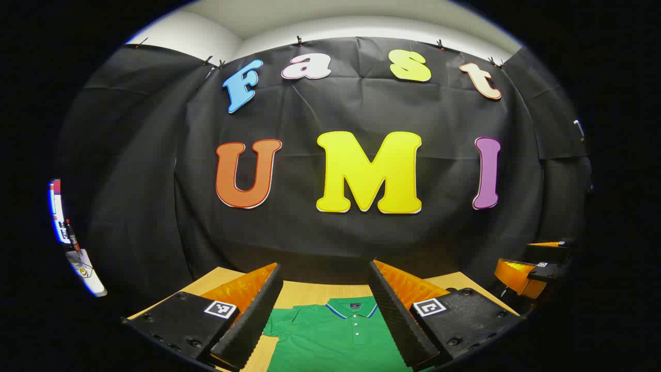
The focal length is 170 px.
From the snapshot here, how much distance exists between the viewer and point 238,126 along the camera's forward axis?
1.799 feet

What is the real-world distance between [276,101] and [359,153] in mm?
406

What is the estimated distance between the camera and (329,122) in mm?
516

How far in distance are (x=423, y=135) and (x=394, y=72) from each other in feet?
1.034

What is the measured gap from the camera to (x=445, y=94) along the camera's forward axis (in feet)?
1.410

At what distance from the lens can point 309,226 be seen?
20.73 inches

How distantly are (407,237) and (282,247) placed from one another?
1.414 feet

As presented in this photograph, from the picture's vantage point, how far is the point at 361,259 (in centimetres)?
51.3

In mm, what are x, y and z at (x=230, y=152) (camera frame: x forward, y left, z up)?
(546, 385, 161)

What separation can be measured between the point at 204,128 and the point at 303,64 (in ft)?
1.754

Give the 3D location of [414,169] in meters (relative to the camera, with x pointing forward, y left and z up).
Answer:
(0.476, -0.272, 0.070)

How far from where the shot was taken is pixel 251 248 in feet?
1.763

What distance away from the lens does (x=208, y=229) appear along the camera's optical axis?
0.538 m

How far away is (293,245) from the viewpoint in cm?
52.8

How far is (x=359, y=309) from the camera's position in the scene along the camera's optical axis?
0.379m

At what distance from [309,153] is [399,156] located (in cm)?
29.4

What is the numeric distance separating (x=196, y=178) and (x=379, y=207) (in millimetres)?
723

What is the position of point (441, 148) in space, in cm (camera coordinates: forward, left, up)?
(46.9, -39.3, 15.9)
